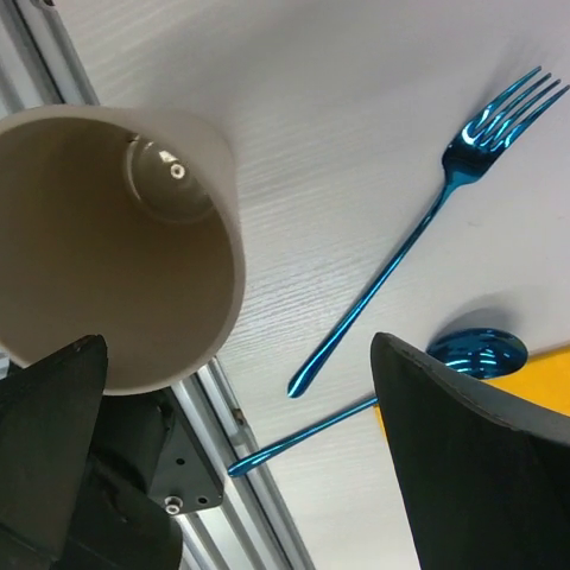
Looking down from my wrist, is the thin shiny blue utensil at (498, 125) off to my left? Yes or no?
No
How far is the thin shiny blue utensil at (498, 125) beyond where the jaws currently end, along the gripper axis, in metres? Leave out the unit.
0.117
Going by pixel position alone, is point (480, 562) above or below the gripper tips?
Below
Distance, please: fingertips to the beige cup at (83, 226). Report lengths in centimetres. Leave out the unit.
9.0
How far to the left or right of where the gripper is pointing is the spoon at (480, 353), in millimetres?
right: 133
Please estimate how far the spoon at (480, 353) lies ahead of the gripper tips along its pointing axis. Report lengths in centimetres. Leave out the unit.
5.4
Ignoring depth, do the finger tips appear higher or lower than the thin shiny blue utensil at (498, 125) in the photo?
Lower
